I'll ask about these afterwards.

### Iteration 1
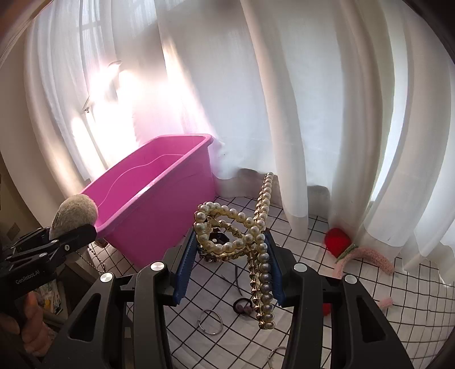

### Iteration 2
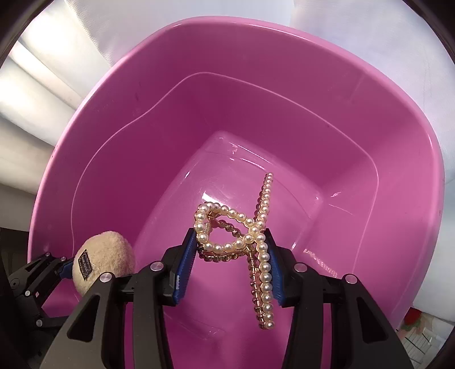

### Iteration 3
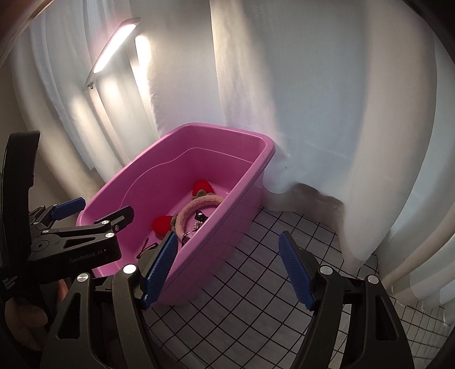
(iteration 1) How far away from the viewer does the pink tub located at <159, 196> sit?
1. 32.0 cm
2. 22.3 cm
1. 32.0 cm
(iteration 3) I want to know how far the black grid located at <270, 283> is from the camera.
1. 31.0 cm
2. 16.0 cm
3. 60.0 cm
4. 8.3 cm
1. 31.0 cm
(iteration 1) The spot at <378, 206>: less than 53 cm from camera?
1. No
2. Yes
2. Yes
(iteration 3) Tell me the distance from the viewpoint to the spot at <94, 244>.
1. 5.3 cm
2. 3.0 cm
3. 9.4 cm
3. 9.4 cm
